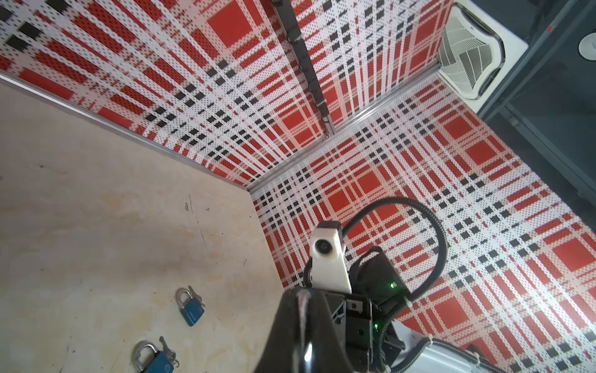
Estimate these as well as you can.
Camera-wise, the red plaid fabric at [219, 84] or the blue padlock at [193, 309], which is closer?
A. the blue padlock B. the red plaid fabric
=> A
